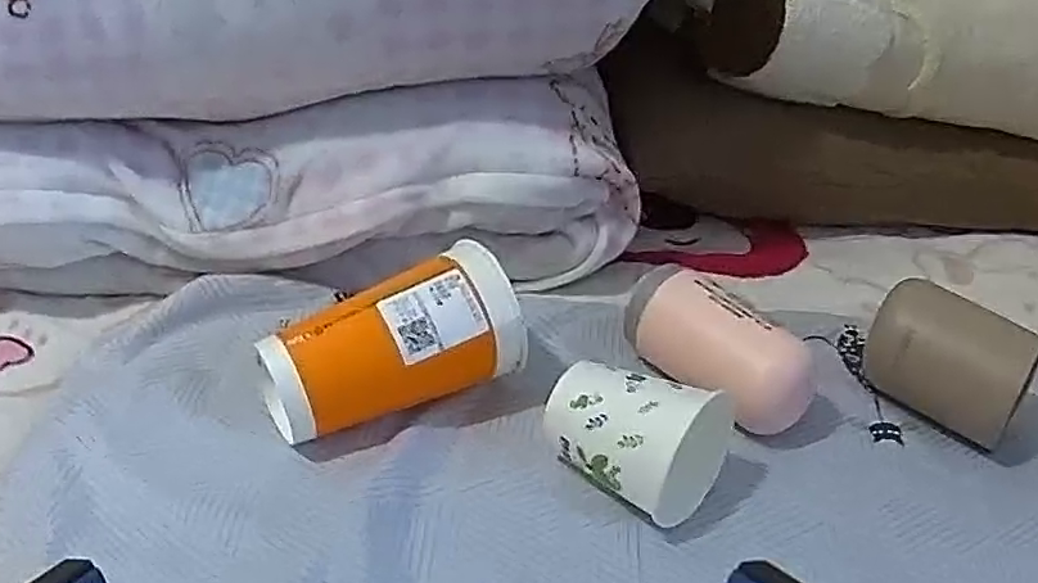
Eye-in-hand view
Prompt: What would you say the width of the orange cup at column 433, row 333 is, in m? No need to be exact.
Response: 0.07

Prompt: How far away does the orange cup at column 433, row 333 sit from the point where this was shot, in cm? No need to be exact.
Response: 50

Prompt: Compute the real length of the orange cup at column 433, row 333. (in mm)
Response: 139

